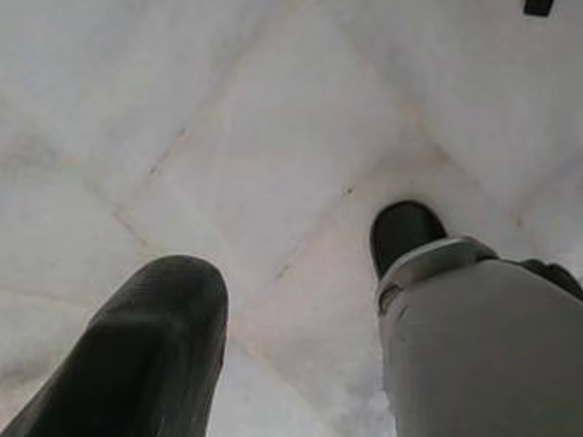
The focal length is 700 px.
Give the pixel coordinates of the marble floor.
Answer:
(62, 124)

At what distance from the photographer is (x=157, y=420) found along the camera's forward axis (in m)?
0.068

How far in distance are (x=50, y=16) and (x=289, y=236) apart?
0.948ft

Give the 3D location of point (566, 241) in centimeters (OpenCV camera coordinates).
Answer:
(24.7, 2.1, 60.7)

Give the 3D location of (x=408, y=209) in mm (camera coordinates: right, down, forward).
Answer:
(103, -8, 609)

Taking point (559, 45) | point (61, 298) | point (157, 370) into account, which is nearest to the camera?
point (157, 370)

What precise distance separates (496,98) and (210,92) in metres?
0.253

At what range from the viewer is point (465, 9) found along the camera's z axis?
59.8cm

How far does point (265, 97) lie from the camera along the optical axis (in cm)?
62.8

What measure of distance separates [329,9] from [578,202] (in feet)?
0.915

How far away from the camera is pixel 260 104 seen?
24.75 inches

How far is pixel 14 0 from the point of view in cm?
64.8

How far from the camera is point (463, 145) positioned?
610 millimetres

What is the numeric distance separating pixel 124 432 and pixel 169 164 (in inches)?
23.37

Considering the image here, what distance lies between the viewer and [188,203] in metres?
0.646

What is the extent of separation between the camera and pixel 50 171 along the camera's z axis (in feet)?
2.166

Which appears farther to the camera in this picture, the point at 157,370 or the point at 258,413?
the point at 258,413

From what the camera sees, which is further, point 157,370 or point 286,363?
point 286,363
